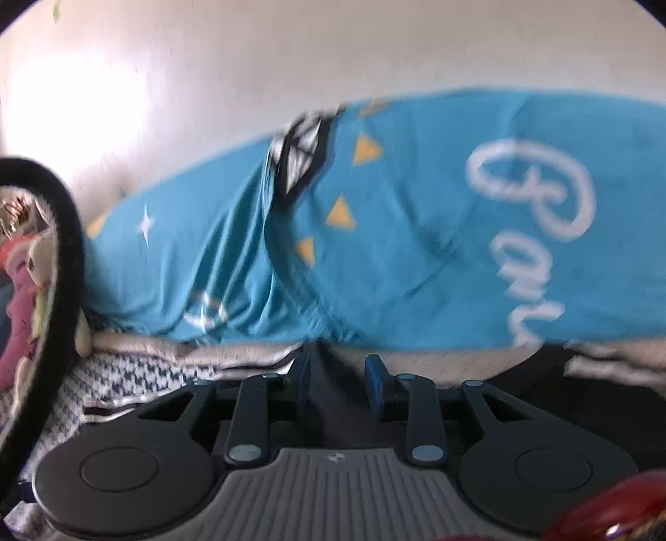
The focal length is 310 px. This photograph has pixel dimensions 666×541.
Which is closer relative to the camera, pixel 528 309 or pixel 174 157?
pixel 528 309

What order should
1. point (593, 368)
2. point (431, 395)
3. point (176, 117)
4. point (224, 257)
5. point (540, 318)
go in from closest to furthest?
point (431, 395) < point (593, 368) < point (540, 318) < point (224, 257) < point (176, 117)

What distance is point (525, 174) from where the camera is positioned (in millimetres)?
146

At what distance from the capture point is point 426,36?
0.614 ft

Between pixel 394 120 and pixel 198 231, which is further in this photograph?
pixel 198 231

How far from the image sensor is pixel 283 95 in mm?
251

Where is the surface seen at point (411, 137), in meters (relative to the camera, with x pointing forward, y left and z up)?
(0.169, -0.046, 0.091)

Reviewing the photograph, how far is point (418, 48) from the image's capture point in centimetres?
19.5

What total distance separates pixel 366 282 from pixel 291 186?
0.08 m

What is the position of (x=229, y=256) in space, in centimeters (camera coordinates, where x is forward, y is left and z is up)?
(22.1, 7.8, 2.3)

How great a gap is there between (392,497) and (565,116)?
0.21 metres

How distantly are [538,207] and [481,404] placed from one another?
0.13 metres

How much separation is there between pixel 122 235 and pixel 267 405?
0.33m

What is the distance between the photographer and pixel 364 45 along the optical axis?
0.681ft

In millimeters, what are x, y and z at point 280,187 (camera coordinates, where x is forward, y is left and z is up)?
(207, 38, 70)

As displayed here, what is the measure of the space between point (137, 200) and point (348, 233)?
25.1 cm

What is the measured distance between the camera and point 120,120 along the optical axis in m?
0.32

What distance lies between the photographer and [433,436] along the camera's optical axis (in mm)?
61

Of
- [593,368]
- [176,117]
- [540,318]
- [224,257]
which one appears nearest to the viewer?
[593,368]

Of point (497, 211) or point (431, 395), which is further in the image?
point (497, 211)

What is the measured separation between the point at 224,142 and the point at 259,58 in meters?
0.10

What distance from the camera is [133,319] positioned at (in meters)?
0.31

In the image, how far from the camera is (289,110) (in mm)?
256
